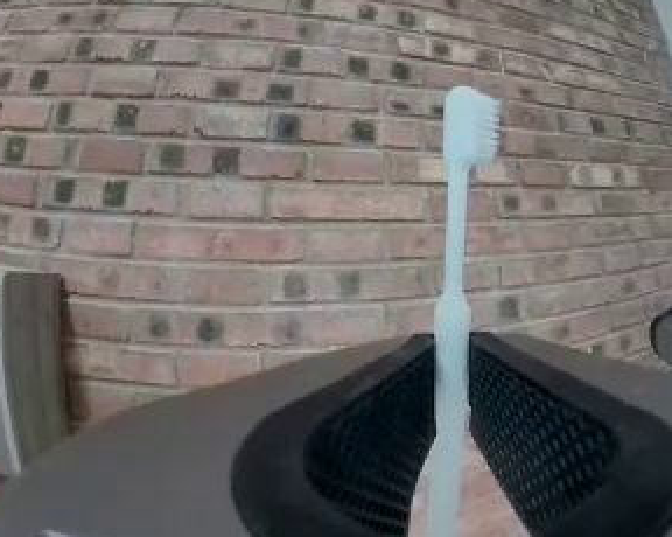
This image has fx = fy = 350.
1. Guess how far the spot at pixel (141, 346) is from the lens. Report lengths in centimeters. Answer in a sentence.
I'd say 51.6 cm.
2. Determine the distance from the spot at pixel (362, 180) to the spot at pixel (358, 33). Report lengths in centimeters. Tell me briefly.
~27.4 cm
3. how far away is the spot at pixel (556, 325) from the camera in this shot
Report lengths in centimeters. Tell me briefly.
Maybe 56.0 cm.
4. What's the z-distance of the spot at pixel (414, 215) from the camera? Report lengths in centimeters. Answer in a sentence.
Its depth is about 54.1 cm.
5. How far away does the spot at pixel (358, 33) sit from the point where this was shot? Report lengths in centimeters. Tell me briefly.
53.9 cm, roughly.
